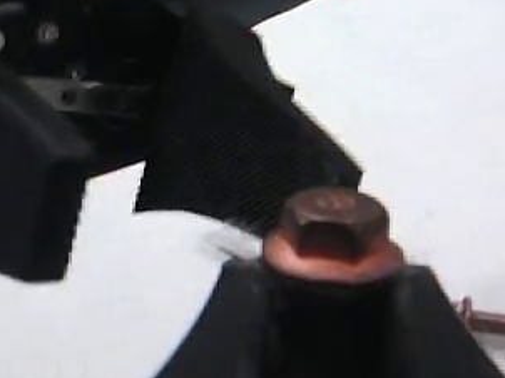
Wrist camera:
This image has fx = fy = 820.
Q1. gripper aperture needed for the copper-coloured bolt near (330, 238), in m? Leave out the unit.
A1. 0.017

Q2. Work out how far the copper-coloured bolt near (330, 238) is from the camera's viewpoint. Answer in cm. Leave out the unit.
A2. 10.7

